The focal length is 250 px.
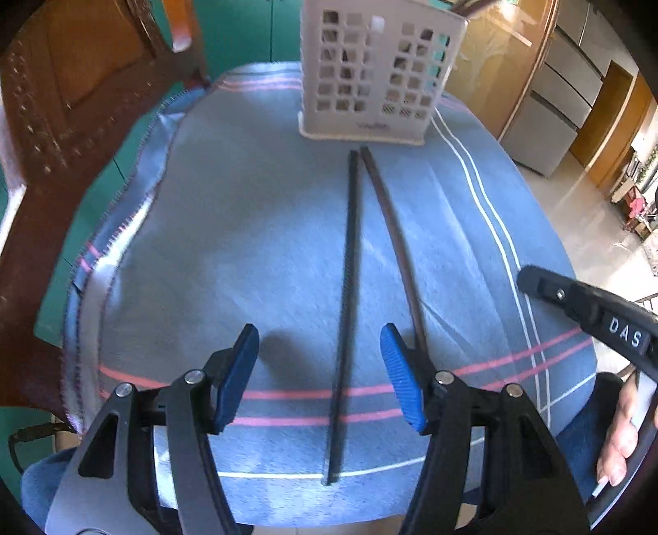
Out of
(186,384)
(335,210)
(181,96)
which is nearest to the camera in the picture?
(186,384)

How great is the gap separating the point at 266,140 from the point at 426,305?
0.193 meters

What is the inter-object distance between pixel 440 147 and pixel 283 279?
0.719ft

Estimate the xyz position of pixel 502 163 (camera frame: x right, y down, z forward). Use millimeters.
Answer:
(212, -117, 217)

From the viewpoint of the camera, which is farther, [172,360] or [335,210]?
[335,210]

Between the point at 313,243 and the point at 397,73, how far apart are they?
0.551 ft

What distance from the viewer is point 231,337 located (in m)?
0.123

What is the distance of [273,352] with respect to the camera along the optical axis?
124 mm

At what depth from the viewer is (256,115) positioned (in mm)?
228

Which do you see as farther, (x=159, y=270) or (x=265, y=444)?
(x=159, y=270)

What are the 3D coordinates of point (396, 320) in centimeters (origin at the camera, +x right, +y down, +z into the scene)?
(4.4, 3.1, 13.7)

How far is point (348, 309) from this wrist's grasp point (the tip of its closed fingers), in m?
0.022

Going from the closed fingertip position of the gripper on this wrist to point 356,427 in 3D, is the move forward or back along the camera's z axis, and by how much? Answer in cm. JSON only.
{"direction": "back", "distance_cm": 2.4}

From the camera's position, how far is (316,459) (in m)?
0.096

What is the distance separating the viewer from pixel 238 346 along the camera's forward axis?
0.311 ft

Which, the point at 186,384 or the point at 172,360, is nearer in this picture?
the point at 186,384

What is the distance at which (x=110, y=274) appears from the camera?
4.63 inches

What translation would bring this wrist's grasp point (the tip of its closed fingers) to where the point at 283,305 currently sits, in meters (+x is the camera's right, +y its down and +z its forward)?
(-0.019, -0.013, 0.007)

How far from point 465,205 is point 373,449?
0.636 ft

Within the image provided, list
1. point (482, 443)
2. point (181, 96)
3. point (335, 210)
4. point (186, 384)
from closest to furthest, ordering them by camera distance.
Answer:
point (186, 384), point (482, 443), point (335, 210), point (181, 96)

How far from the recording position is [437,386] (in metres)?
0.070

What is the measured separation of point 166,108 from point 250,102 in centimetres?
10.6

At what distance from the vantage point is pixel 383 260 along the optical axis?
0.157 metres

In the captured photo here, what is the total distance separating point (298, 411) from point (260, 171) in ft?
0.562

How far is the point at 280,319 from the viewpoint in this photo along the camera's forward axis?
133 mm

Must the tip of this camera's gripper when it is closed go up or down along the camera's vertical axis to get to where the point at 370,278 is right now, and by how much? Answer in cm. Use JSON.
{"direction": "up", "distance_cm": 2.7}

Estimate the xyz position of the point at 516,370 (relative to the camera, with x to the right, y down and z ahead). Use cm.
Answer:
(12.7, 6.7, 11.5)
